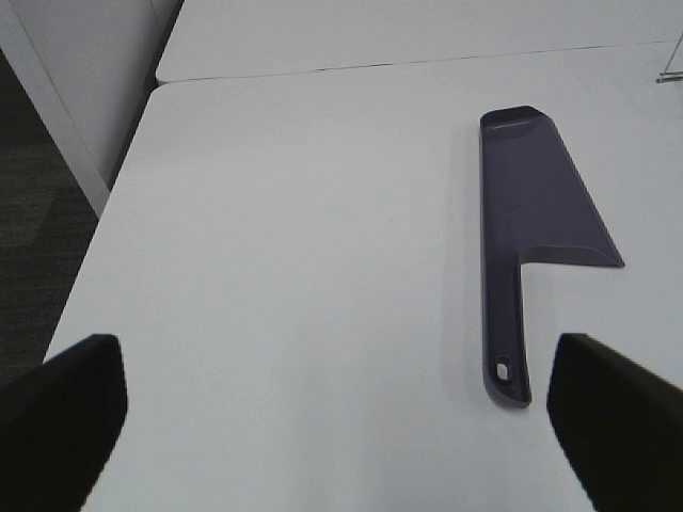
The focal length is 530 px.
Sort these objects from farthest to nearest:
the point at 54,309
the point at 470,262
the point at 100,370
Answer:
the point at 54,309 > the point at 470,262 > the point at 100,370

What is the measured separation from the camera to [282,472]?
0.353 metres

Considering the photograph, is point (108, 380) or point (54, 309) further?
point (54, 309)

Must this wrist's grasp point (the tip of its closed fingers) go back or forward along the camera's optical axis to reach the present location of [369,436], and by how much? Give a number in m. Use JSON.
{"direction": "forward", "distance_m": 0.244}

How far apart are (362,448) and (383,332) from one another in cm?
9.1

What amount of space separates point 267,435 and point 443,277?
190mm

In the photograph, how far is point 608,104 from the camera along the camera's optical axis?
58.6 cm

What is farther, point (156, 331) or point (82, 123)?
point (82, 123)

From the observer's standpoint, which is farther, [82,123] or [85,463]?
[82,123]

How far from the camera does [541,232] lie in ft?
1.555

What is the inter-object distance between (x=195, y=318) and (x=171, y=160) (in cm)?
21.4

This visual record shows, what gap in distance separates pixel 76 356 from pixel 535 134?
54.0 centimetres

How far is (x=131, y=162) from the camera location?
580 millimetres

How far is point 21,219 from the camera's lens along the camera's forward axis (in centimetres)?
157.5

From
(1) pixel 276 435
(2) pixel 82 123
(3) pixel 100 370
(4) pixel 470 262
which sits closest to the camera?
(3) pixel 100 370

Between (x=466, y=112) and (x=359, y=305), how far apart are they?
0.922 ft

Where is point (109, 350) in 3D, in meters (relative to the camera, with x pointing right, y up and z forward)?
(-0.048, -0.025, 0.111)

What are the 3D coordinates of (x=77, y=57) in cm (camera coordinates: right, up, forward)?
(-27.5, 18.4, 55.7)

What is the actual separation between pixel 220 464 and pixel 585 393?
31.0 centimetres

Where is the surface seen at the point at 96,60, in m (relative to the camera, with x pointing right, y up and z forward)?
(-0.275, 0.196, 0.603)

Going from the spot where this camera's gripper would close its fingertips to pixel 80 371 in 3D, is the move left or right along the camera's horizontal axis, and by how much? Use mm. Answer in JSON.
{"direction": "left", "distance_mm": 49}

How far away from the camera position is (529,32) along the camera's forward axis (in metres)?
0.692

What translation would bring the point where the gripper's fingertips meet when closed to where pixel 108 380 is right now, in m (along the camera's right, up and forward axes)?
(-0.048, 0.001, -0.010)

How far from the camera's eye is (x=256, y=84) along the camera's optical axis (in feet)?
2.166

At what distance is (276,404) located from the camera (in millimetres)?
385

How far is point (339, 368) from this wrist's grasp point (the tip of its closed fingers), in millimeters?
289

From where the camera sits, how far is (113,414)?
0.374ft
